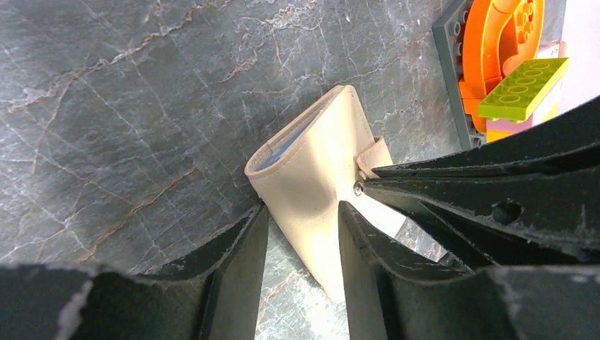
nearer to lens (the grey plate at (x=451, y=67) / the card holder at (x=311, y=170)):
the card holder
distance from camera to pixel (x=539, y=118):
0.23 meters
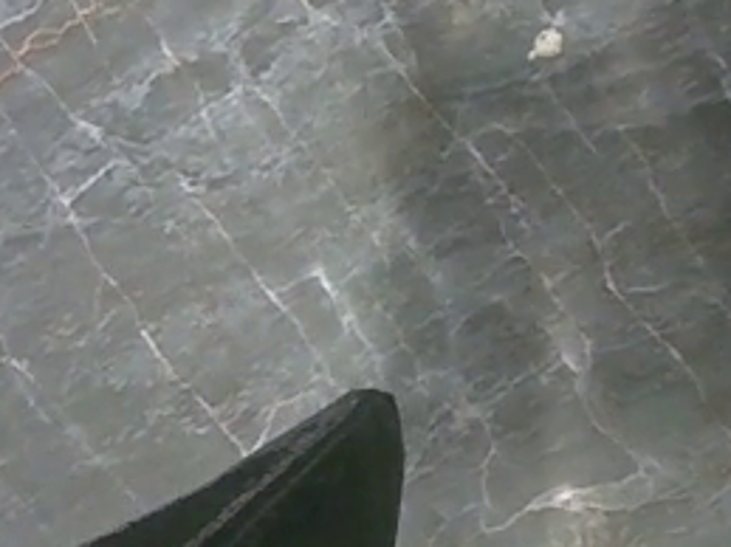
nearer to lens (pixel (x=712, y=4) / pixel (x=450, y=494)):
pixel (x=712, y=4)
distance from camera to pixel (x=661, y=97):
0.16 meters
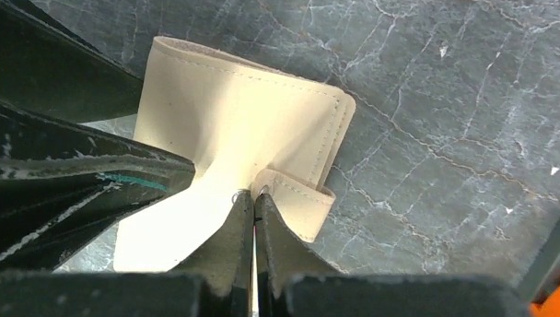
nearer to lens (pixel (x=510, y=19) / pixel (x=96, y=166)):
pixel (x=96, y=166)
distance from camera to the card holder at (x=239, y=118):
0.14 meters
